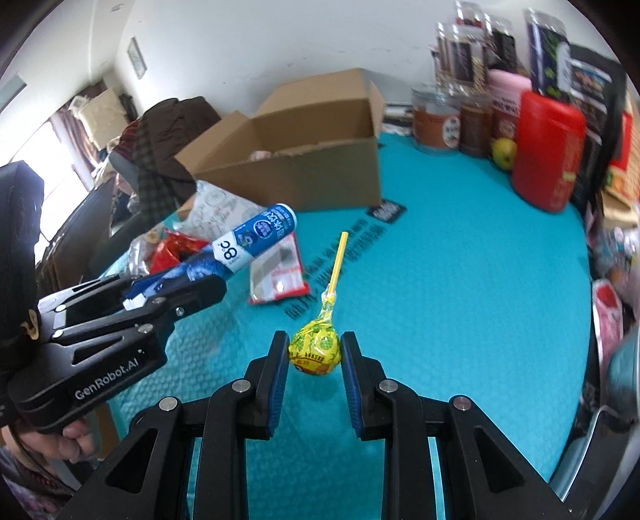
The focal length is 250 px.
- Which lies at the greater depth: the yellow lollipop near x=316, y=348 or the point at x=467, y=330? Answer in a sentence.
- The point at x=467, y=330 is further away.
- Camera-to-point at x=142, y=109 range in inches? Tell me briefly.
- 62.7 inches, roughly.
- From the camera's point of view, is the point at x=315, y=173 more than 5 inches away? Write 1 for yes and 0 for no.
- 1
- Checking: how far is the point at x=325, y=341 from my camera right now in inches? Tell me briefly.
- 4.3 inches or so.
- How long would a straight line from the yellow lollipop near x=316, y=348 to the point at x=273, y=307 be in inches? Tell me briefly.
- Close to 4.6 inches.
